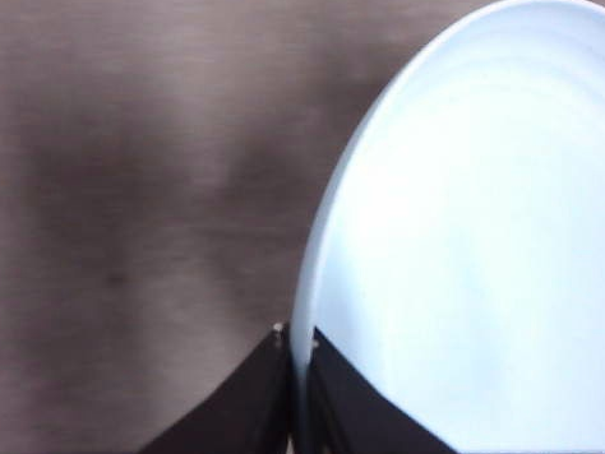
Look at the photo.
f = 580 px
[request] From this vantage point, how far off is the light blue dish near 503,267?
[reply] 18.8 cm
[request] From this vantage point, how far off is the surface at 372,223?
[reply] 16.3 cm
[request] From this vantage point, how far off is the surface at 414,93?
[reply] 16.8 cm
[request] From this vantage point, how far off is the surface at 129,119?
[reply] 28.6 cm
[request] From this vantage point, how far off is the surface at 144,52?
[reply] 29.9 cm
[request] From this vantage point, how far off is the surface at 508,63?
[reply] 18.4 cm
